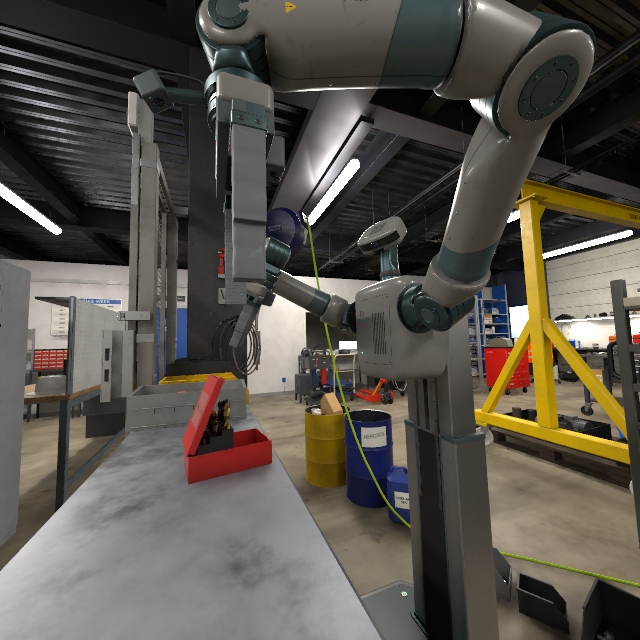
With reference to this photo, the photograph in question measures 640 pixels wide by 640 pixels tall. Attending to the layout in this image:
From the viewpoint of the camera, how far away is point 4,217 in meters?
4.632

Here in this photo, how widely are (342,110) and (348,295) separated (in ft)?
16.990

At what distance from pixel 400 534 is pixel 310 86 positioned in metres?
2.241

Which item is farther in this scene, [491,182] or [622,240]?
[622,240]

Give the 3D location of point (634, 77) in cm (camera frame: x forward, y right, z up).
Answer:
(283.1, 316.9, 244.4)

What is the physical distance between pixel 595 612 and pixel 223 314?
7.629 ft

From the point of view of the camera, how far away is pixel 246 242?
0.214 metres

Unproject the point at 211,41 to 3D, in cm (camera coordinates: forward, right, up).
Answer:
(27.4, -10.6, 27.2)

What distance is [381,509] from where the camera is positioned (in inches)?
80.48

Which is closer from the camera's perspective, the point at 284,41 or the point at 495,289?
the point at 284,41

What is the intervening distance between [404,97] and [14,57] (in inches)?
139.88

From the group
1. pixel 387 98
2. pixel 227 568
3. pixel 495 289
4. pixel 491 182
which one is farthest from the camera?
pixel 495 289

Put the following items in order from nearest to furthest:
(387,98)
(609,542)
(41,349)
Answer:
(609,542) → (387,98) → (41,349)

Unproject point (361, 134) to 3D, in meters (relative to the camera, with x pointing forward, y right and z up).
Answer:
(2.818, 0.416, 1.861)

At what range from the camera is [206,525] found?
0.432 metres

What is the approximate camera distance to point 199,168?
6.380ft

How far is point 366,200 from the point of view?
5.052 meters

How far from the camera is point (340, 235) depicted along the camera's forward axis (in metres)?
6.736

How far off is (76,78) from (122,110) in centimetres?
39.6

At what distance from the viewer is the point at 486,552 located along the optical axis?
32.37 inches

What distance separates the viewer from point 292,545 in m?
0.384

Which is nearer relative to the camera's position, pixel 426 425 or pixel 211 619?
pixel 211 619

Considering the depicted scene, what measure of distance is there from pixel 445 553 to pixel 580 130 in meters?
4.722
